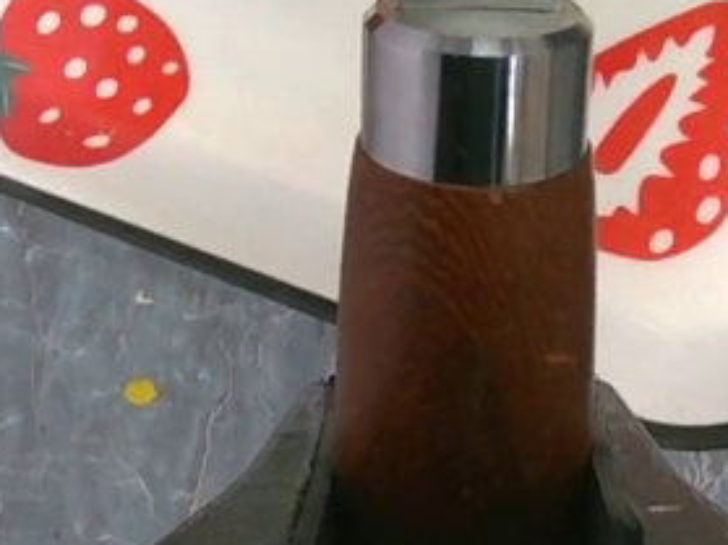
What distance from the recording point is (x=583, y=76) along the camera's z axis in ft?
0.337

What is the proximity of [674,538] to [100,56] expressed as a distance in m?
0.219

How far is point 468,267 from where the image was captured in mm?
102

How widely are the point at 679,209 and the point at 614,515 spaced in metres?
0.153

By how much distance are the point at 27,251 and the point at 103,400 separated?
0.043m

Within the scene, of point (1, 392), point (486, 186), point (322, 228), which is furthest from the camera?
point (1, 392)

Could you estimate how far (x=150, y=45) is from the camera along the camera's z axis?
273mm

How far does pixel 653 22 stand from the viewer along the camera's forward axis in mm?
234

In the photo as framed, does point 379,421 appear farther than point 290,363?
No

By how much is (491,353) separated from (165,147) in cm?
18.6

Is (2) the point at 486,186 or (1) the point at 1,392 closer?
(2) the point at 486,186

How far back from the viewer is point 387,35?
0.332 feet

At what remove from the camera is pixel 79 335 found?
0.300 metres

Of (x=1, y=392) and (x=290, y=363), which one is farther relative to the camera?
(x=1, y=392)

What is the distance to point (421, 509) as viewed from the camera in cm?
10.8

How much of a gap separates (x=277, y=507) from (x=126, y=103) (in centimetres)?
19.2

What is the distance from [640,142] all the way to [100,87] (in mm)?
130

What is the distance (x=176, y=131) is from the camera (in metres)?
0.275

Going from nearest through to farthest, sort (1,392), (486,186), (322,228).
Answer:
(486,186) < (322,228) < (1,392)

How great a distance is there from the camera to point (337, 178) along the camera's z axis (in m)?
0.264

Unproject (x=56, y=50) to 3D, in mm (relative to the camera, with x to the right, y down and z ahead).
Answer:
(-73, -54, 281)

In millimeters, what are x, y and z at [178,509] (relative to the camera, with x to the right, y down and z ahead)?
(-47, 62, 301)

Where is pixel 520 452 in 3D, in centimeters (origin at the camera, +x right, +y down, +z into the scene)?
(1.5, 1.7, 10.6)
